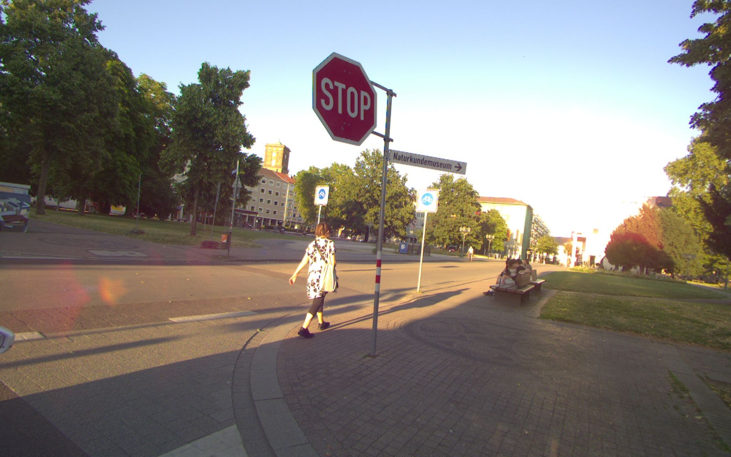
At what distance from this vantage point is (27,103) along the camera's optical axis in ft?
70.4

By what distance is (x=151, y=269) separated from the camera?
967cm

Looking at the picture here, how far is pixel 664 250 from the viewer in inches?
2797

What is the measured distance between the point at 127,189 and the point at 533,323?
3588 centimetres

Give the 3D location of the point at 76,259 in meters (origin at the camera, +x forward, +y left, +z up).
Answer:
(10.14, 7.85, -0.53)

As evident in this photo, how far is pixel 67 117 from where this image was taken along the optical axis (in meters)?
23.2

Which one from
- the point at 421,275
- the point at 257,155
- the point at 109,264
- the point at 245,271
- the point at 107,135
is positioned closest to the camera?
the point at 109,264

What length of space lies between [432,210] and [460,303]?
9.22 ft

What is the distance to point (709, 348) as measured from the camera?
703 cm

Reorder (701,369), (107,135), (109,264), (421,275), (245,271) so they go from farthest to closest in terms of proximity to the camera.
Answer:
(107,135)
(421,275)
(245,271)
(109,264)
(701,369)

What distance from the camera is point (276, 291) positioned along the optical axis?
901 centimetres

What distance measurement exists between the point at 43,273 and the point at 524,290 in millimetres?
10806

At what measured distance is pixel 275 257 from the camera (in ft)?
59.3

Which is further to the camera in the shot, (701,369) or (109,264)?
(109,264)

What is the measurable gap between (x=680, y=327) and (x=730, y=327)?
5.84 feet

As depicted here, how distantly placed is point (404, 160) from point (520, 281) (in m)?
6.86

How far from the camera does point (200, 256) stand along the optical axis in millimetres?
14566

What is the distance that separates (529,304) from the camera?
1090cm

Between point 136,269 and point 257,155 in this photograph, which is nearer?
point 136,269

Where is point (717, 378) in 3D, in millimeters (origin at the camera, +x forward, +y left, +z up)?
(5291, -4941, -1891)

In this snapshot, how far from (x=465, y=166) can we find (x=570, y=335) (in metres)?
4.53

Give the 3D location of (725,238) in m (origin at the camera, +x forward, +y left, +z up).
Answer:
(16.81, -16.06, 0.03)

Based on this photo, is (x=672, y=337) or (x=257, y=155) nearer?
(x=672, y=337)
